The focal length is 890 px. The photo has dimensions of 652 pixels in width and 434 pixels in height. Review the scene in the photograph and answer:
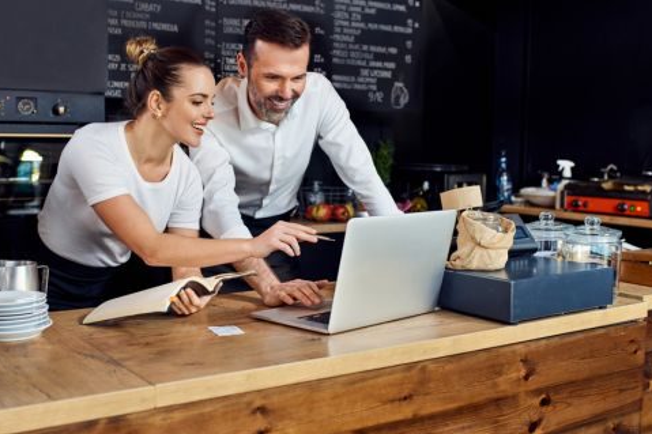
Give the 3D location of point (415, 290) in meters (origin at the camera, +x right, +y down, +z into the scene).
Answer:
(0.20, 0.17, 2.02)

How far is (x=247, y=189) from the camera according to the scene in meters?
3.63

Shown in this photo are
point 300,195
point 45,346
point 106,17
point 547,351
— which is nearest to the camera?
point 45,346

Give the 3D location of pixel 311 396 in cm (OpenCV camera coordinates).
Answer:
(-3, 34, 166)

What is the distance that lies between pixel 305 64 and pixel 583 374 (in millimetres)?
1303

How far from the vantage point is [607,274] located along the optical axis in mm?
2164

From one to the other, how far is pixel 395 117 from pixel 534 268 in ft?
11.3

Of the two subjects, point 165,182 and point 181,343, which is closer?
point 181,343

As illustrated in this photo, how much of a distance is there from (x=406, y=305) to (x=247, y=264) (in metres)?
0.58

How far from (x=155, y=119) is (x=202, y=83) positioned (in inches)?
6.3

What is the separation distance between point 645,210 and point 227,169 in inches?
107

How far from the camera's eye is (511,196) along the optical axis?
18.2 ft

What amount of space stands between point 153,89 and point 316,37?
2654 mm

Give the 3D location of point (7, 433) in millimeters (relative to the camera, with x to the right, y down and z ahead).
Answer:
(-479, 326, 1324)

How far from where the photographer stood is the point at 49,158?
12.6ft

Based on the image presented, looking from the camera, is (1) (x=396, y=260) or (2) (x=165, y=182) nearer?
(1) (x=396, y=260)

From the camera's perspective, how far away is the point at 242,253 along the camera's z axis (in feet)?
6.98

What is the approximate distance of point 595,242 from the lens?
235cm

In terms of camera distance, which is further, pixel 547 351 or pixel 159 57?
pixel 159 57

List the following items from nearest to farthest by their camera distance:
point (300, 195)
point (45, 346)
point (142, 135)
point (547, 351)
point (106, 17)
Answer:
point (45, 346)
point (547, 351)
point (142, 135)
point (106, 17)
point (300, 195)

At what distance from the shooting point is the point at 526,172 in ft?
19.3

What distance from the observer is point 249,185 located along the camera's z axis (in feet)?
11.8

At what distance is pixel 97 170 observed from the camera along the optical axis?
2277 mm
